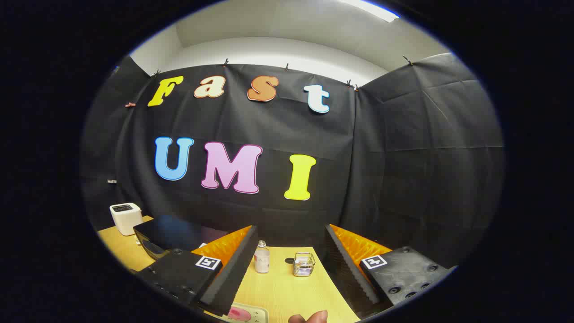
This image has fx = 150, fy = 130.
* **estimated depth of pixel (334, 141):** 36.5 inches
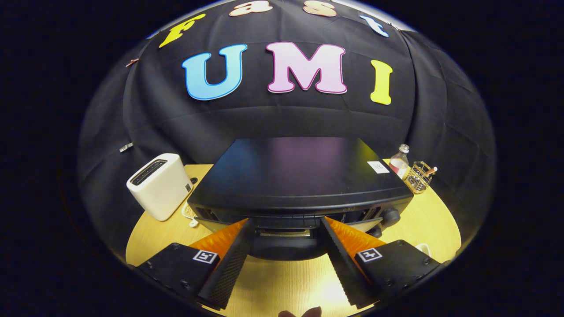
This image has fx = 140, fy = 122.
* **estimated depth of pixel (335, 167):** 8.9 inches
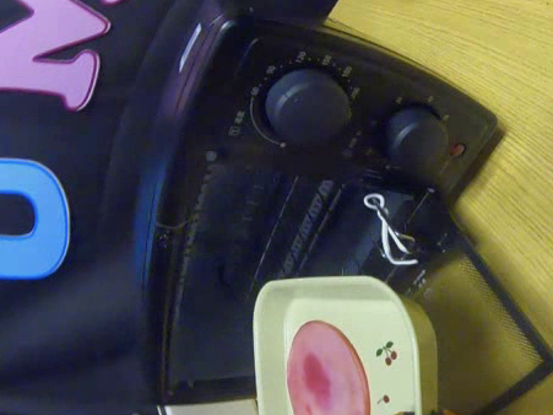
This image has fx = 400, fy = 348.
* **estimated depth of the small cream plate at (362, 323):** 6.7 inches
